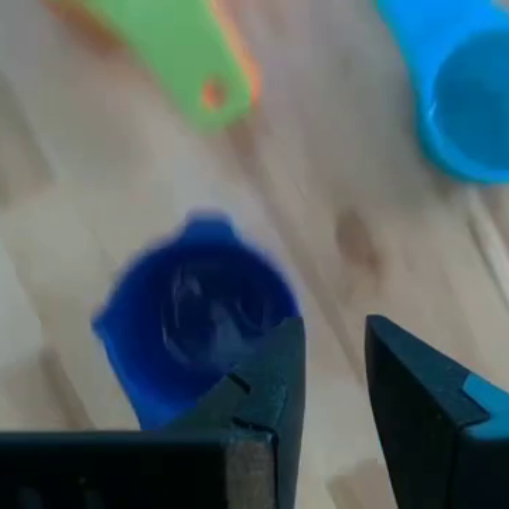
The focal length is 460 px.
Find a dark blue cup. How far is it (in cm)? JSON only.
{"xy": [200, 297], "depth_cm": 20.5}
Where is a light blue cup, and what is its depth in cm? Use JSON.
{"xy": [492, 71], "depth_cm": 20.2}
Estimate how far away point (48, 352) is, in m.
0.222
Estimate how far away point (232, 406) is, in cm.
6.3
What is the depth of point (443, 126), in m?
0.204
